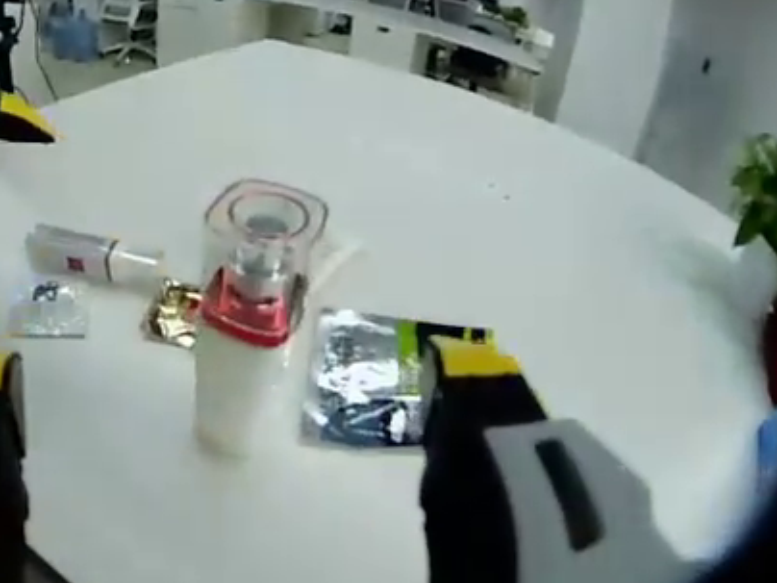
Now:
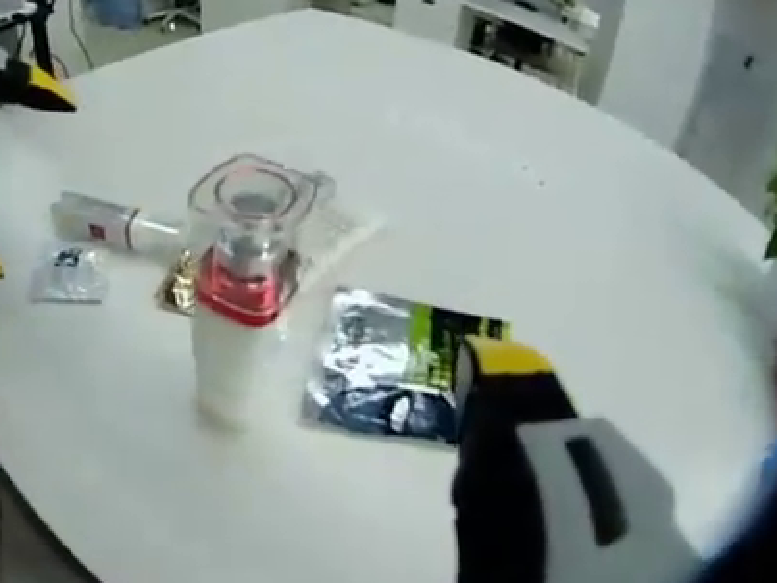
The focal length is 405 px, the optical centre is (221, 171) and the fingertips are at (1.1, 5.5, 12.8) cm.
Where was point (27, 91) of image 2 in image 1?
out of view
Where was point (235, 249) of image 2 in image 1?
[248, 270]
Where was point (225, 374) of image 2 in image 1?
[230, 399]
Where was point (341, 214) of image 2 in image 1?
[327, 238]
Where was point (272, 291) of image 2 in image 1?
[282, 312]
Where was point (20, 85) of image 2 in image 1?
out of view
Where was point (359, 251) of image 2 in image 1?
[340, 274]
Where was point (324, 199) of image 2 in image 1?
[326, 221]
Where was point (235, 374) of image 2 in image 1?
[241, 398]
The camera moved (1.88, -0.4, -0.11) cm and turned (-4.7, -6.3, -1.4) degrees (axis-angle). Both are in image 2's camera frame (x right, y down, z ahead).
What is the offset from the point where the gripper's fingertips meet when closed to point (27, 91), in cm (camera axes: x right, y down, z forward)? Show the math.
In image 1: out of view, so can't triangulate
Depth by eye ≈ 23.0 cm
Right of the camera ≈ -12.1 cm
Down from the camera ≈ -5.0 cm
Offset = (right, down, depth) - fingertips = (-12.1, -5.0, 23.0) - (1.1, 5.5, 12.8) = (-13.2, -10.5, 10.2) cm
Is that point where the fingertips would close? no
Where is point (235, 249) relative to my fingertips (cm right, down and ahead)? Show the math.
In image 1: (248, 270)
Lens distortion: small
With the camera's turn undone = (248, 270) rotated by (4.7, 6.3, 1.4) degrees = (290, 238)
Disparity in x = 290 - 235 = 55 px
Pixels from centre = 290 - 221 = 69 px
Depth = (focal length * move right - pixels from centre * move ahead) / disparity = (405 * 1.88 - 69 * (-0.11)) / 55 = (761.4 - (-7.59)) / 55 = 768.99 / 55 = 14.0 cm
Right of the camera = (x - centre x) * depth / focal length = (235 - 221) * 14.0 / 405 = 0.5 cm
Down from the camera = (y - centre y) * depth / focal length = (249 - 171) * 14.0 / 405 = 2.7 cm
Offset = (right, down, depth) - fingertips = (0.5, 2.7, 14.0) - (1.1, 5.5, 12.8) = (-0.6, -2.8, 1.2) cm
Is that point where the fingertips would close? no
